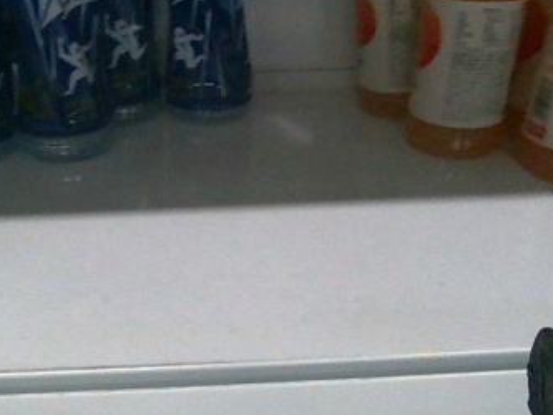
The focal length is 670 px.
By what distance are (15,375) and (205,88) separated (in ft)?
0.931

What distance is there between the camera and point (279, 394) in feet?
0.927

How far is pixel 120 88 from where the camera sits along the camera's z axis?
488mm

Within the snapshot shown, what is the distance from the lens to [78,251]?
1.157ft

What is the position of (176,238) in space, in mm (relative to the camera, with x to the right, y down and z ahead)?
(-56, 17, 371)

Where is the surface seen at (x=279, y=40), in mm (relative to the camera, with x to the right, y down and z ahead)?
(2, -135, 551)

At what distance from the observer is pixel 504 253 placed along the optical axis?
1.224 feet

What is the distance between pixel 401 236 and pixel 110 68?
24.1cm

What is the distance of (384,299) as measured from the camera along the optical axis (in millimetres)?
332

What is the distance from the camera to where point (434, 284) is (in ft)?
1.130

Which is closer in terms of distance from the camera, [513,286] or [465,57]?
[513,286]

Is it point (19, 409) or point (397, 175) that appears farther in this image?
point (397, 175)

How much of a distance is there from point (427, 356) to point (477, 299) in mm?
54

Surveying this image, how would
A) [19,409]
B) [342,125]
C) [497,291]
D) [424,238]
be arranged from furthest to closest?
[342,125], [424,238], [497,291], [19,409]

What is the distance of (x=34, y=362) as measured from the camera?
0.901 ft

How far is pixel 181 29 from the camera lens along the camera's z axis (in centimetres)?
47.9

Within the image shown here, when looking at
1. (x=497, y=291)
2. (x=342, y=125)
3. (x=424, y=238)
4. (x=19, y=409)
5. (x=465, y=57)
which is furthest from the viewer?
(x=342, y=125)

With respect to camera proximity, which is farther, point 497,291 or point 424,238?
point 424,238

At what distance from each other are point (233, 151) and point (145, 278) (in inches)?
6.32

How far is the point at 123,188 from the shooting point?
1.386 ft

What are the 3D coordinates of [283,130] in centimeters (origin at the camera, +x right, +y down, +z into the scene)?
(0.4, -5.7, 50.6)

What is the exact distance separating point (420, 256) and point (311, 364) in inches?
4.25

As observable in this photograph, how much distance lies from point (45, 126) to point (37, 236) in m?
0.100
